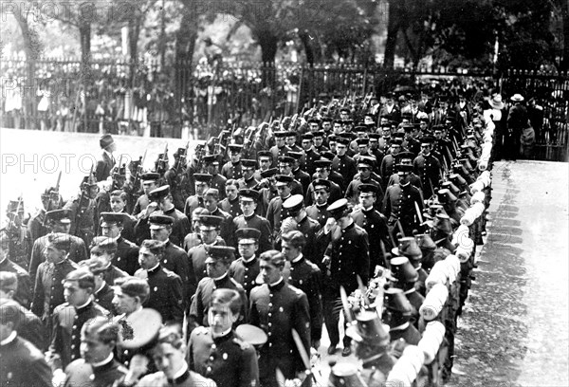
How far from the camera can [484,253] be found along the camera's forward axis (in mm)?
11102

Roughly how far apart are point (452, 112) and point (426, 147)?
14.5ft

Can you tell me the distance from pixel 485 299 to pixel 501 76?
34.7ft

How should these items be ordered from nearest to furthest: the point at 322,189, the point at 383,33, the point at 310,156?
the point at 322,189, the point at 310,156, the point at 383,33

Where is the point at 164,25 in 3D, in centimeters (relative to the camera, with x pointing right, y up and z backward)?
(-352, 494, -2230)

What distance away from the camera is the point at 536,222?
13109 millimetres

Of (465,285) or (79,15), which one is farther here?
(79,15)

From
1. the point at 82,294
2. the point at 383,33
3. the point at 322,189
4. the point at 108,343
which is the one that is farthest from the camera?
the point at 383,33

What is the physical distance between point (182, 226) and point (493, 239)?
19.7 ft

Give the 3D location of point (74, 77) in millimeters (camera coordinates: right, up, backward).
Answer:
(-5387, 2979, -19469)

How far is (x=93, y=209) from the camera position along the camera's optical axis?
344 inches

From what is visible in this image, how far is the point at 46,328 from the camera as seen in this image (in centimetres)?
614

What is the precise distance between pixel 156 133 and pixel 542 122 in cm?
975

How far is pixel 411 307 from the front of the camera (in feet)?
17.0

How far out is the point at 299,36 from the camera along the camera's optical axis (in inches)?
886

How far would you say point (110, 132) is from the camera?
1978 centimetres

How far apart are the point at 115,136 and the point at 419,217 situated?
1192 cm

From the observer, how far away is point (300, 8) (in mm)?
20266

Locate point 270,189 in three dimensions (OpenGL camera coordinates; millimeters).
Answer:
(-167, 52, -9227)

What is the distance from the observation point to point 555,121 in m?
18.8

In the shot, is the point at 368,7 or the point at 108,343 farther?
the point at 368,7

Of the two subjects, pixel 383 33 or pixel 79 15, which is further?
pixel 383 33

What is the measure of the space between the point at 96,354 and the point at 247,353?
96cm
